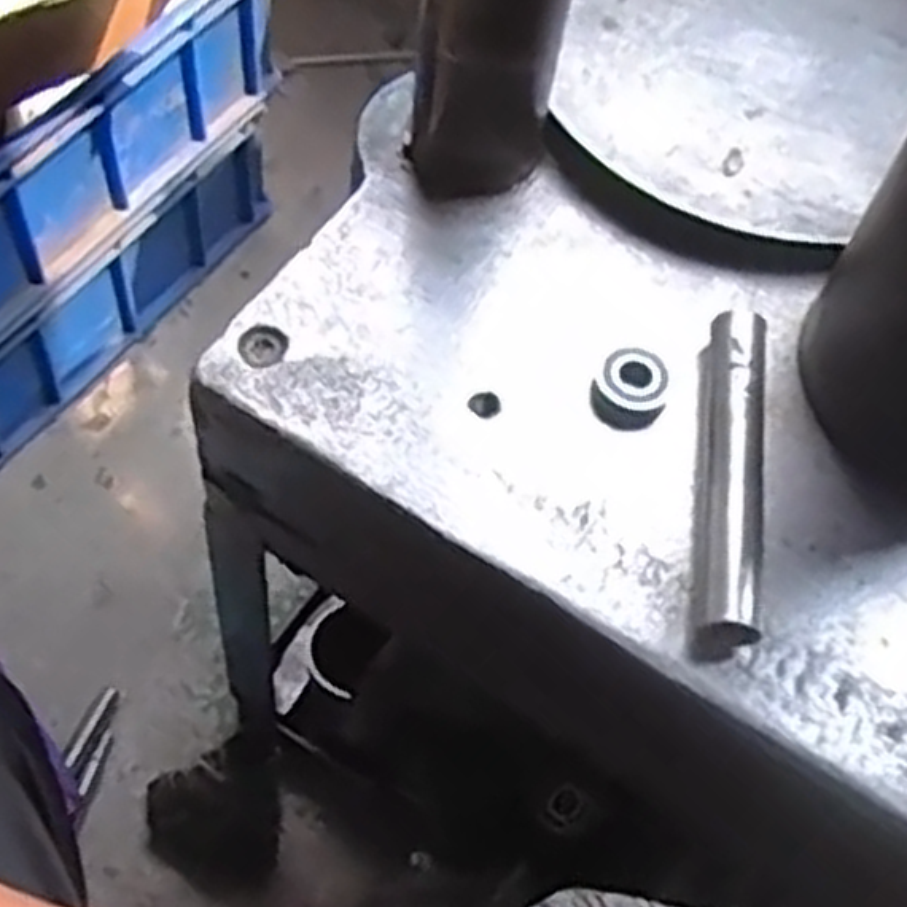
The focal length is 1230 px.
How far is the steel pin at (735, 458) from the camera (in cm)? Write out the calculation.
Edge pixels: (735, 308), (726, 652)
Physical size ≈ 14.3 cm
Size in the image = sqrt((735 - 726)^2 + (652 - 308)^2) = 344 px
Distance = focal length * physical size / size in the image = 1230 * 14.3 / 344 = 51.1 cm
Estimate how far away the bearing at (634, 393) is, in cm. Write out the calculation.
Edge pixels: (629, 347), (629, 431)
Physical size ≈ 3.7 cm
Size in the image = 431 - 347 = 84 px
Distance = focal length * physical size / size in the image = 1230 * 3.7 / 84 = 54.2 cm
